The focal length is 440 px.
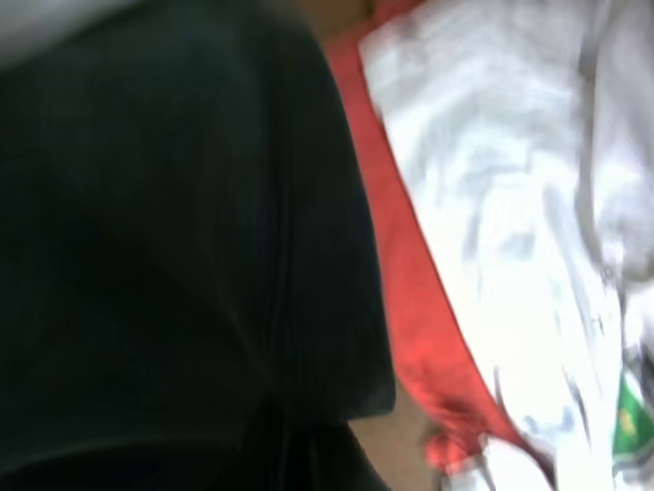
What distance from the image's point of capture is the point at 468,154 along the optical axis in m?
0.392

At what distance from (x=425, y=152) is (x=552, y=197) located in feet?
0.371

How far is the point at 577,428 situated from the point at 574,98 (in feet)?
0.903

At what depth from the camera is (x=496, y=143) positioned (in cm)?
38.8

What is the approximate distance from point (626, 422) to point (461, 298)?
163 millimetres

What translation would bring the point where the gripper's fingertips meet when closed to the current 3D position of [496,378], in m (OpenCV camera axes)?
(0.154, 0.081, 0.299)

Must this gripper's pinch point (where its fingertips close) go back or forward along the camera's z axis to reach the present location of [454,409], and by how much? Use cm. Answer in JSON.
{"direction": "forward", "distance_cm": 29.7}

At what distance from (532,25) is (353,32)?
0.151 meters

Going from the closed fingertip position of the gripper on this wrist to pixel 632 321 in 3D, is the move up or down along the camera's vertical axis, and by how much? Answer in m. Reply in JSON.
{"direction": "down", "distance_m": 0.028}

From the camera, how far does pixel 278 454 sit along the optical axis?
6.4 centimetres

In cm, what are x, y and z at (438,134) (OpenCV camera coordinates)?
(9.7, -9.7, 39.5)

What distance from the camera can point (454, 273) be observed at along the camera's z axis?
400 mm

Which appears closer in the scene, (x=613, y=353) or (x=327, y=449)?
(x=327, y=449)

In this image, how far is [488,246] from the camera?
0.394 metres

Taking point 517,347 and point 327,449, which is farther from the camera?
point 517,347

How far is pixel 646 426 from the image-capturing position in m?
0.378

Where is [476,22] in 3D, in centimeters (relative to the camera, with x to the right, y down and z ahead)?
(12.4, -18.5, 37.5)

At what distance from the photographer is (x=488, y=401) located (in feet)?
1.297

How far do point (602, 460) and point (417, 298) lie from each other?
0.197 meters

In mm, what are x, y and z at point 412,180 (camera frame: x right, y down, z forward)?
(76, -58, 403)

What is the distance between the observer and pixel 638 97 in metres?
0.386

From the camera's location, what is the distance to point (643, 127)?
0.386 m

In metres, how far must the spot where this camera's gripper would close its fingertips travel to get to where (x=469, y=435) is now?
0.343

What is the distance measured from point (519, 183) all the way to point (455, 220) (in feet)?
0.200

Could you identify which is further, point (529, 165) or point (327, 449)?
point (529, 165)
